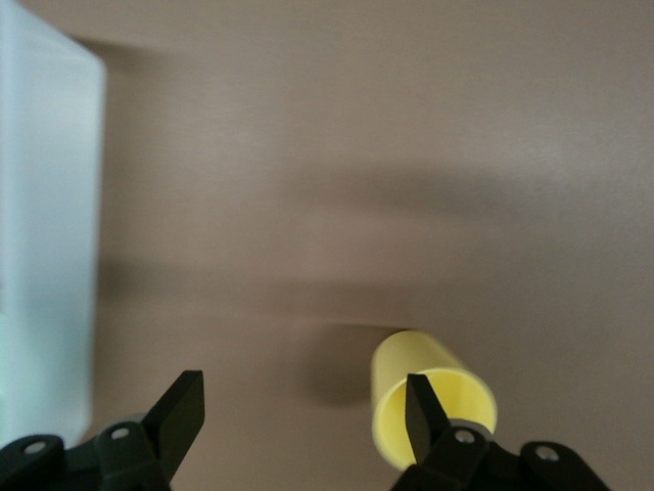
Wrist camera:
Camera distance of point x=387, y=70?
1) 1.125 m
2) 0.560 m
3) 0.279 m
3) 0.279 m

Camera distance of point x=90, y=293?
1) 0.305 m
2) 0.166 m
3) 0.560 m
1) 0.305 m

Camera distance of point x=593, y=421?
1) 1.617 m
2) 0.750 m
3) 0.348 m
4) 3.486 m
3) 0.348 m

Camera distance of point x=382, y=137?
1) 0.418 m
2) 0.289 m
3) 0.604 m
2) 0.289 m

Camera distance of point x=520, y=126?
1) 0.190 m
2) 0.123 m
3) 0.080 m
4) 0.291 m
4) 0.291 m

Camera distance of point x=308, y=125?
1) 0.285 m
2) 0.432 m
1) 0.285 m

